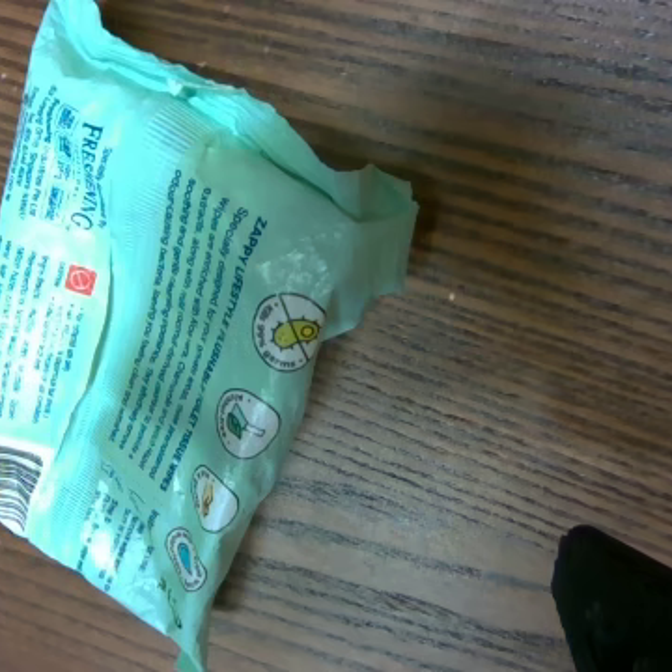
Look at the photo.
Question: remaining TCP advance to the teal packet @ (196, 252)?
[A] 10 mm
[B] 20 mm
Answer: [B]

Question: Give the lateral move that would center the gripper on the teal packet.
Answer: Left: 11 mm

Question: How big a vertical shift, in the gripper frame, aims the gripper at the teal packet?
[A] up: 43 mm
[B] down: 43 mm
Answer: [A]

